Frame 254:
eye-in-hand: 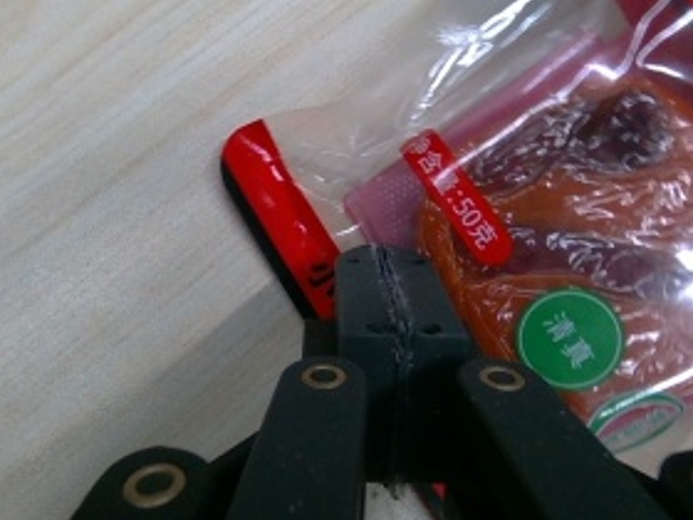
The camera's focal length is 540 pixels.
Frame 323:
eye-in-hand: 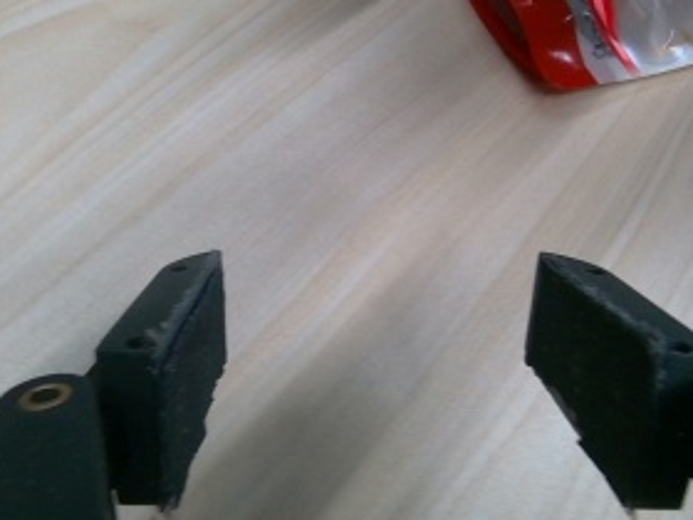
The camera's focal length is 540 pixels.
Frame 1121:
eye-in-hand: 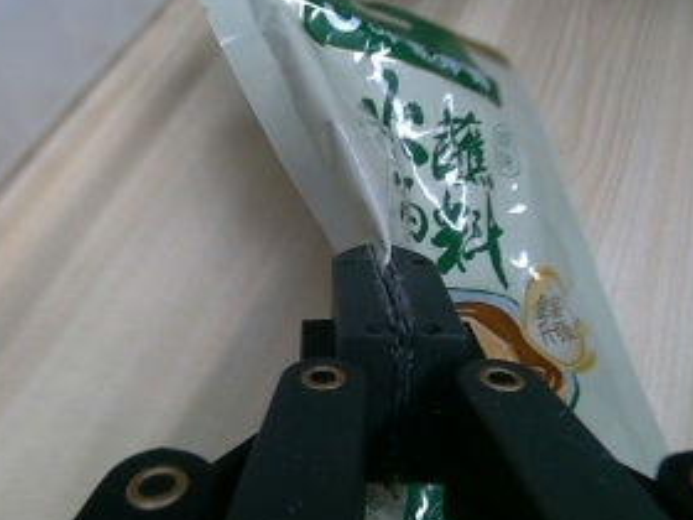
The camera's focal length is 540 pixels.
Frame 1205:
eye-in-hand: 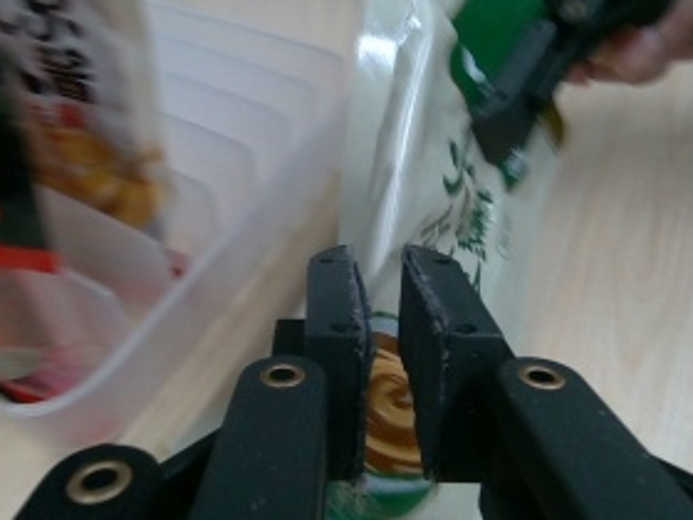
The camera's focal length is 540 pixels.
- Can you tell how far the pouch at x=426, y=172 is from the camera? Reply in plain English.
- 0.149 meters or so.
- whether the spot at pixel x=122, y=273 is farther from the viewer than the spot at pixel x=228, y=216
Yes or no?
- No
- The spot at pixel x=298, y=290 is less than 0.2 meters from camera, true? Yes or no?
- No
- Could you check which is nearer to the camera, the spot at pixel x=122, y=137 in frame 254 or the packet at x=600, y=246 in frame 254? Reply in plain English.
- That would be the packet at x=600, y=246 in frame 254.
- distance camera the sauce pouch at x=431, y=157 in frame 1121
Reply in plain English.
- It's 0.136 meters away.
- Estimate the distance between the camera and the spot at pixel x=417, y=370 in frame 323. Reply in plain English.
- The spot at pixel x=417, y=370 in frame 323 sits about 0.144 meters away.
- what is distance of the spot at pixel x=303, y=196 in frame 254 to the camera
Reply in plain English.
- The camera is 0.104 meters from the spot at pixel x=303, y=196 in frame 254.
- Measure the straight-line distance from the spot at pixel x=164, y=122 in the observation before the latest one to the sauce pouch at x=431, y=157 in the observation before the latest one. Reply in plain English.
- Just about 0.095 meters.
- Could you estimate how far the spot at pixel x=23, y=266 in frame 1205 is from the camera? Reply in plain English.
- The depth is 0.132 meters.
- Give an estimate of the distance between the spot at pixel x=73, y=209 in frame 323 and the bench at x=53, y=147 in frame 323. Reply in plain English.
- It's about 0.021 meters.
